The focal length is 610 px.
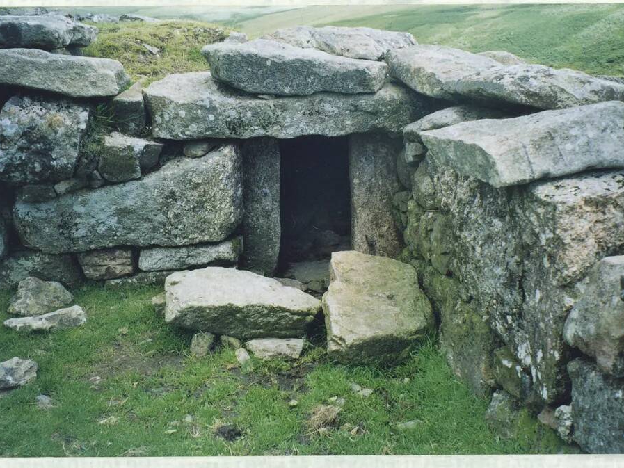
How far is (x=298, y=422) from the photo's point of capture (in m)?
5.24

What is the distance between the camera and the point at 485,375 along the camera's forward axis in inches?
199

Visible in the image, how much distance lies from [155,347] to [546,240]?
13.7 feet

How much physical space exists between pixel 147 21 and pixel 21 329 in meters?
4.71

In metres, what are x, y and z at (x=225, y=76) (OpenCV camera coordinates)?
(-0.98, -1.79, 6.92)

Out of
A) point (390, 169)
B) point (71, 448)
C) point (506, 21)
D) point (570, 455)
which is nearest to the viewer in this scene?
point (570, 455)

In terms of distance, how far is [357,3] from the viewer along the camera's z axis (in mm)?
5014

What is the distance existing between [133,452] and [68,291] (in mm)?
3097

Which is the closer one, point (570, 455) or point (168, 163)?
point (570, 455)

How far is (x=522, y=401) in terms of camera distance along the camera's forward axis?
4581 mm

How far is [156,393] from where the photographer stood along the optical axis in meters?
5.75

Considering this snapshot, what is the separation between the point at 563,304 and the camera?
3994 mm

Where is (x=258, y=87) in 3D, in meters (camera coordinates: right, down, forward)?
(-0.61, -1.66, 6.96)

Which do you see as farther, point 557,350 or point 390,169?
point 390,169

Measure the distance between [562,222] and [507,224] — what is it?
2.35 ft

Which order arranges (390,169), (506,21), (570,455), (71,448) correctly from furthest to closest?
(390,169), (506,21), (71,448), (570,455)

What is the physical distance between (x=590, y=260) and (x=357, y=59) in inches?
176

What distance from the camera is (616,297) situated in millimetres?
3590

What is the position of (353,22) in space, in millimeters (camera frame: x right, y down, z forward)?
(465, -2392, 6900)

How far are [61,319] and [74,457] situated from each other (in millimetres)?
2293

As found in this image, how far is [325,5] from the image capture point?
17.9 ft

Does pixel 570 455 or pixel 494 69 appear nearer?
pixel 570 455

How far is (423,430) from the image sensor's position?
196 inches
